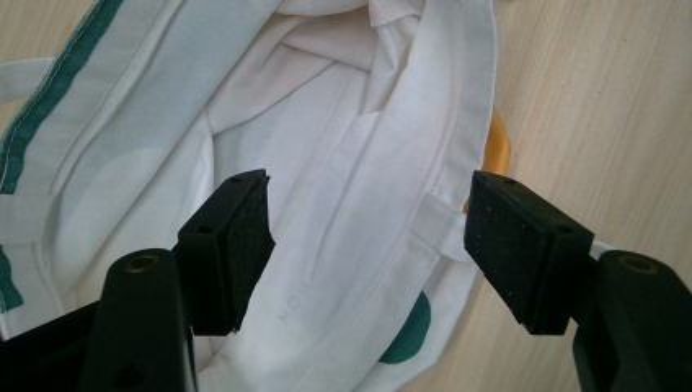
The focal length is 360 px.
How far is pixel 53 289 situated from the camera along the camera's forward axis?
0.187m

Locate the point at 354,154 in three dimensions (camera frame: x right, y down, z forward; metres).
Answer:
(0.006, -0.027, 0.228)

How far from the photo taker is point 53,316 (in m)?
0.183

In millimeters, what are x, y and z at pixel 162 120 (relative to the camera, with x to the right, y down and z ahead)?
(-107, -44, 205)

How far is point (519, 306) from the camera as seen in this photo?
0.267ft

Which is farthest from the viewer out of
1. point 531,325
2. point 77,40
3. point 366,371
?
point 366,371

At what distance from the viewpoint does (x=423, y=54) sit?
0.194 metres

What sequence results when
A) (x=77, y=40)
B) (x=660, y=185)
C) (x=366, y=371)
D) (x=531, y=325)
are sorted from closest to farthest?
1. (x=531, y=325)
2. (x=77, y=40)
3. (x=366, y=371)
4. (x=660, y=185)

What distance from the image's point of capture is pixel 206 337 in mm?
244

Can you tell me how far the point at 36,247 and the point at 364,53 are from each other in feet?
0.700

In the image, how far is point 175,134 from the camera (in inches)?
8.43

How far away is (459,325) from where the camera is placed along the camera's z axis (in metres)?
0.224

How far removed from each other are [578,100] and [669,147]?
58 millimetres

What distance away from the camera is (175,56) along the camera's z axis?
0.626 ft

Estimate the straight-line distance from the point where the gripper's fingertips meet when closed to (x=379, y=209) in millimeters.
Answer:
102

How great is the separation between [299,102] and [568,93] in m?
0.173

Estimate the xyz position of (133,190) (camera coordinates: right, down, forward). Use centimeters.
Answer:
(-12.9, -0.4, 21.4)

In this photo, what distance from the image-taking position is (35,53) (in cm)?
28.6

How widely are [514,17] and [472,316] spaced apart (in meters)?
0.193

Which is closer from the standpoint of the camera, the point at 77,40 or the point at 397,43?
the point at 77,40

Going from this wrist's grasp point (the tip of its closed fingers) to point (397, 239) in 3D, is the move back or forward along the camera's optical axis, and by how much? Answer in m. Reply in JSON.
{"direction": "forward", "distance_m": 0.093}

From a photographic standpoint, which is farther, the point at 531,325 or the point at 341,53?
the point at 341,53

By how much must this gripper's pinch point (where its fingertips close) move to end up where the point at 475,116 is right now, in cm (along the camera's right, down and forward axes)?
(5.4, -4.1, 6.3)

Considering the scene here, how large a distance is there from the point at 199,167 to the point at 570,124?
23.7cm

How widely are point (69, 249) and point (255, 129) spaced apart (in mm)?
132

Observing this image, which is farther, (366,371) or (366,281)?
(366,281)

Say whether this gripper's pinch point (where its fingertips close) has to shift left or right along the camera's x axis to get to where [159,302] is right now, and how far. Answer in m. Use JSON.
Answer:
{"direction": "left", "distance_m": 0.042}
